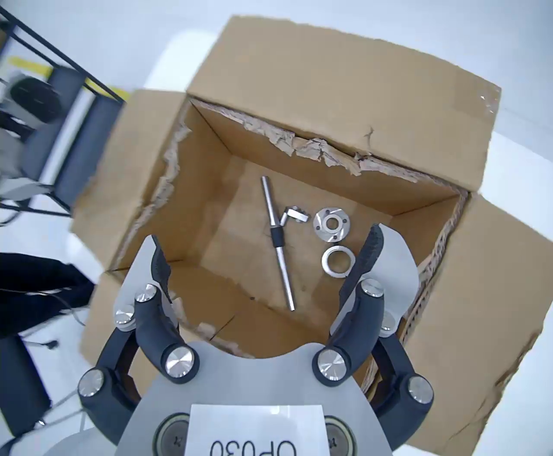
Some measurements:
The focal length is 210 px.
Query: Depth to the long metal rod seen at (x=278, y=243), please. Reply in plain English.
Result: I'd say 33.3 cm.
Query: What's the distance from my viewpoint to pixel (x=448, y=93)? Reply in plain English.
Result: Depth: 17.3 cm.
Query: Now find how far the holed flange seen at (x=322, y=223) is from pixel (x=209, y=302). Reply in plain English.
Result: 20.1 cm or so.
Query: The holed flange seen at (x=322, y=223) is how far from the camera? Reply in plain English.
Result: 32.8 cm.
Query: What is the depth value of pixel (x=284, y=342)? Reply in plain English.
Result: I'd estimate 25.7 cm.
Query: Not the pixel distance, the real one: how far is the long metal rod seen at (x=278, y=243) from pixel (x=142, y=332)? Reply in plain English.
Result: 26.9 cm
